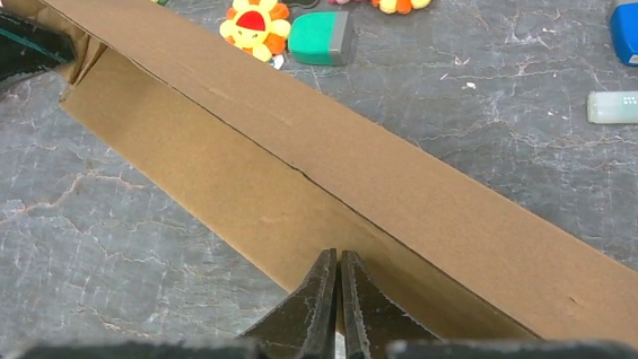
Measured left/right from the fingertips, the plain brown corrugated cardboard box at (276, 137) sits 2.1 centimeters left.
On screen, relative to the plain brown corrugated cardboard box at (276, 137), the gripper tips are lower.
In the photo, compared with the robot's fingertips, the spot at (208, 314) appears lower.
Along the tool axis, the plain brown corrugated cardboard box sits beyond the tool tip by 2.8 centimeters.
